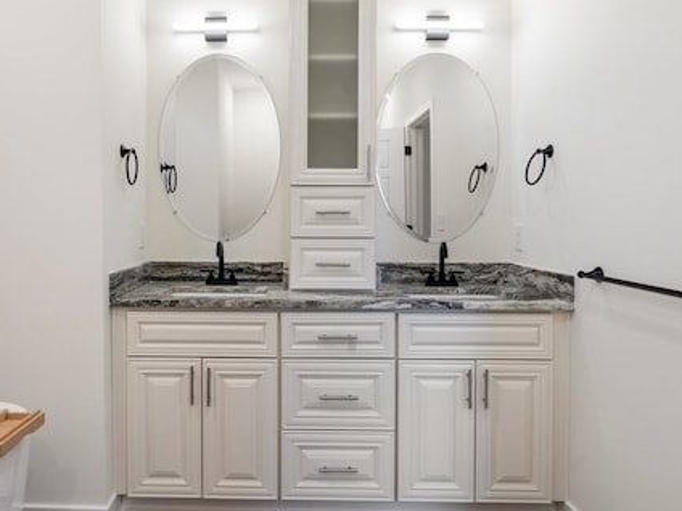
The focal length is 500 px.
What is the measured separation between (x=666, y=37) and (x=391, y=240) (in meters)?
1.42

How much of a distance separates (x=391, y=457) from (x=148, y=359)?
1097 millimetres

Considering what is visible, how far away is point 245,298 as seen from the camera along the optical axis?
82.3 inches

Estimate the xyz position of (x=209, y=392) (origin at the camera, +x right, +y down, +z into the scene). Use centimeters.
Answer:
(-56, 58, 207)

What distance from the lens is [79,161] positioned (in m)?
1.87

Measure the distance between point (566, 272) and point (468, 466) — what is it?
0.90 meters

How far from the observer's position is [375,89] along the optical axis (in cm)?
236

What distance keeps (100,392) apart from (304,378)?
840 millimetres

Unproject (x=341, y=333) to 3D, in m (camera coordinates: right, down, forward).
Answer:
(-0.01, 0.33, 2.13)

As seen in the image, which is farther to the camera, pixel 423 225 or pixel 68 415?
pixel 423 225

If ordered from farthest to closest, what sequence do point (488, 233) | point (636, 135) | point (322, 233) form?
point (488, 233)
point (322, 233)
point (636, 135)

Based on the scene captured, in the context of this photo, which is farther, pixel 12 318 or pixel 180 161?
pixel 180 161

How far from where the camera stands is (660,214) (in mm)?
1651

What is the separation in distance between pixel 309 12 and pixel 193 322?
1.52 meters

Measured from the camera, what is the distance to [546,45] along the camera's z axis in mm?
2339

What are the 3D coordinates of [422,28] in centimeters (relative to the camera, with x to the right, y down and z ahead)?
(41, -118, 262)

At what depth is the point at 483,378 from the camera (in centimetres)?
218

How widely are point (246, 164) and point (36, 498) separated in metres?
1.78

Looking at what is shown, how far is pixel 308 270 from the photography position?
2.32 metres

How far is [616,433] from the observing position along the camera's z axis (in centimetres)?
191

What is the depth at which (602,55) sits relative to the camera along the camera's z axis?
192 cm

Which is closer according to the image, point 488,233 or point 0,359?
point 0,359

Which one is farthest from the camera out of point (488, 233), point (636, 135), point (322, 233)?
point (488, 233)
